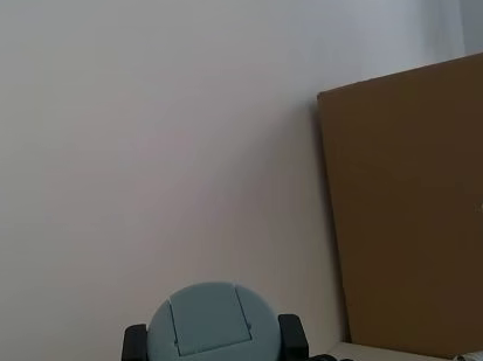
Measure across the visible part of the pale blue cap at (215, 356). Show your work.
Real size ≈ 4.9 cm
Endpoints: (149, 356), (280, 356)
Apparent size = 280 − 149 = 131 px
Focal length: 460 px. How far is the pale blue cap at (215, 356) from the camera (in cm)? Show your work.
Distance from the camera = focal length × real size ÷ apparent size = 460 × 4.9 ÷ 131 = 17.2 cm
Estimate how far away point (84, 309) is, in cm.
53.9
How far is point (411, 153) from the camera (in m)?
0.80
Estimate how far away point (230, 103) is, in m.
0.75
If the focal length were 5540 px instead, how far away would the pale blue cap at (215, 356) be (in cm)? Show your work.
Distance from the camera = focal length × real size ÷ apparent size = 5540 × 4.9 ÷ 131 = 207.2 cm
